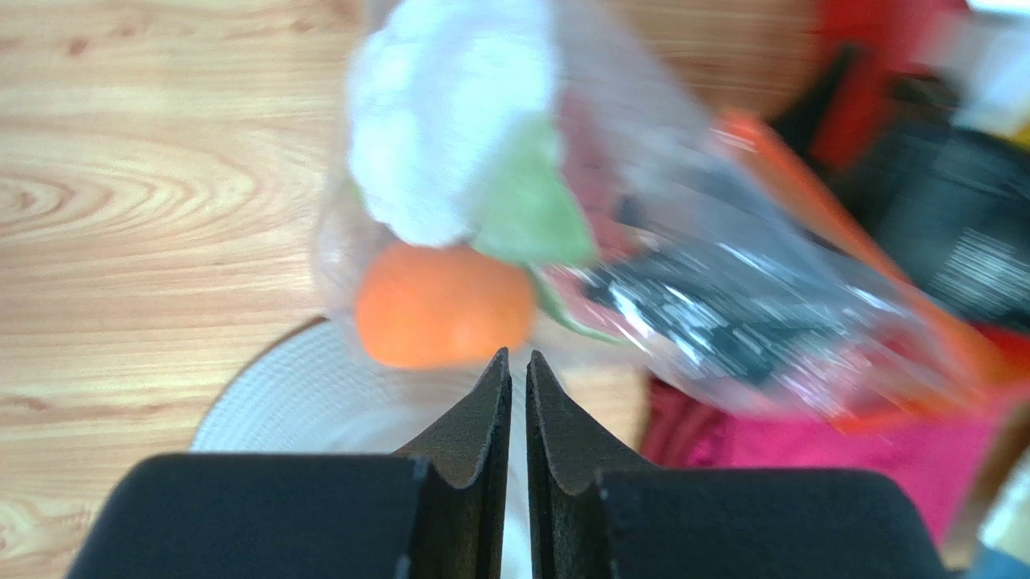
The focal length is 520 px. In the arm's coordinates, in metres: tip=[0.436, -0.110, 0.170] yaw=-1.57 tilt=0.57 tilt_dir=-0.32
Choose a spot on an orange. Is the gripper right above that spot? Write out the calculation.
Orange: pixel (445, 306)
Going straight down, the gripper lands at: (466, 237)
Gap right in the picture ≈ -0.016 m
Gap up in the picture ≈ -0.015 m
Picture right, in the arm's axes = (cos(yaw), sin(yaw)) = (cos(-1.57), sin(-1.57)) = (0.001, -1.000)
Picture up, in the arm's axes = (-sin(yaw), cos(yaw)) = (1.000, 0.001)
Move = gap right × picture right + gap up × picture up = -0.016 × (0.001, -1.000) + (-0.015) × (1.000, 0.001) = (-0.015, 0.016) m
Target = tip + move = (0.436, -0.110) + (-0.015, 0.016) = (0.421, -0.094) m
Distance to move = √((-0.015)² + 0.016²) = 0.022 m
Lined up (within 0.02 m)? 0.022 ≥ 0.02, so no
